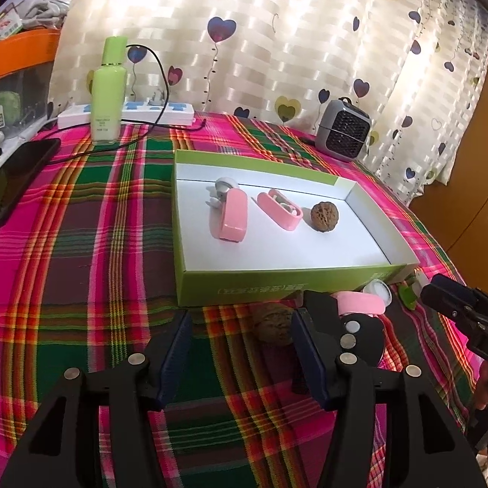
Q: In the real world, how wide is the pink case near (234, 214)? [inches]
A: 0.8 inches.
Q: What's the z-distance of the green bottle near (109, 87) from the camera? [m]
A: 0.191 meters.
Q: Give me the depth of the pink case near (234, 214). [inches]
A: 6.9 inches.
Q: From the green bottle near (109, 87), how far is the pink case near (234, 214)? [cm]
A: 23.3 centimeters.
